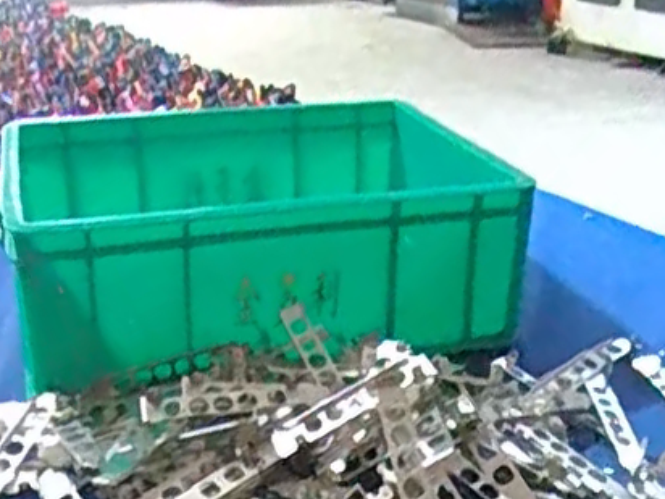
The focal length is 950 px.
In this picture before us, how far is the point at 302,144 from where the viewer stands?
100.3 cm

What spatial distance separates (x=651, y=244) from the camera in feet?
3.417

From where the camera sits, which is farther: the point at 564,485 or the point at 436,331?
the point at 436,331

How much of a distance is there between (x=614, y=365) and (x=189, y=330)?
33.5cm

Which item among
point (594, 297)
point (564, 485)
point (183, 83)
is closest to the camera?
point (564, 485)

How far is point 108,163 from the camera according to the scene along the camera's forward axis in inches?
37.29

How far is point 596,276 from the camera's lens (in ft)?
3.103

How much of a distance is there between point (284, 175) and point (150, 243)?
35.8 cm

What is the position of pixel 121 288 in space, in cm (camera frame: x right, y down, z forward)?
(-15.4, 2.8, 68.8)

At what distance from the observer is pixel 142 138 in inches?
37.35

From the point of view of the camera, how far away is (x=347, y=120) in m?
1.000

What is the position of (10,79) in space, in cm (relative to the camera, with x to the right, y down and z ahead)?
(-59.6, -31.4, 173.2)

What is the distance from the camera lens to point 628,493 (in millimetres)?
603

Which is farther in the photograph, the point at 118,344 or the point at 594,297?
the point at 594,297

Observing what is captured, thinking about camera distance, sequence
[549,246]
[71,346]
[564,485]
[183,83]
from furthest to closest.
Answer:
[183,83] → [549,246] → [71,346] → [564,485]

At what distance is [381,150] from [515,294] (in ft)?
0.926

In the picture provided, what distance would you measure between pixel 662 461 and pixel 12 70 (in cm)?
148.1

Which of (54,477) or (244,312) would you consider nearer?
(54,477)

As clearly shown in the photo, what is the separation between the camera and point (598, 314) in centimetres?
87.0

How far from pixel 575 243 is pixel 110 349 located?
54.0 cm

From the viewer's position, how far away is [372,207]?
717 millimetres

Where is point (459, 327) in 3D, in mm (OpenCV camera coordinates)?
(104, 63, 779)

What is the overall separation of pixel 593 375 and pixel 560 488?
15.3 centimetres
